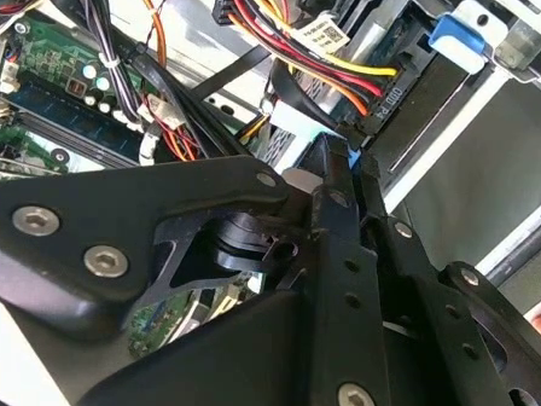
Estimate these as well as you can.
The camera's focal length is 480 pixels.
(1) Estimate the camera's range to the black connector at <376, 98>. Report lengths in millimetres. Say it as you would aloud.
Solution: one hundred forty-six millimetres
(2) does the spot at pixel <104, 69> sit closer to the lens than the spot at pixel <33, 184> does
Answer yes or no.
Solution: no
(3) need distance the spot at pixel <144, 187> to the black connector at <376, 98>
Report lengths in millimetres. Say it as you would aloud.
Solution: eighty-four millimetres
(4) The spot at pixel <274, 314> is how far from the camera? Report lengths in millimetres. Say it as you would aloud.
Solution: eighty-one millimetres
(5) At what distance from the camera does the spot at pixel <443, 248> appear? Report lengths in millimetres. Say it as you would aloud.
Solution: two hundred thirty-seven millimetres
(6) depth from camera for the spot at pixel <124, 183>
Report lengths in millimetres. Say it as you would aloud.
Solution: ninety millimetres
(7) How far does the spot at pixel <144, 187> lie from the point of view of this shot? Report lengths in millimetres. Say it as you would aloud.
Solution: ninety-one millimetres
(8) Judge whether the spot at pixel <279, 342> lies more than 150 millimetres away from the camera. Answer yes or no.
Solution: no
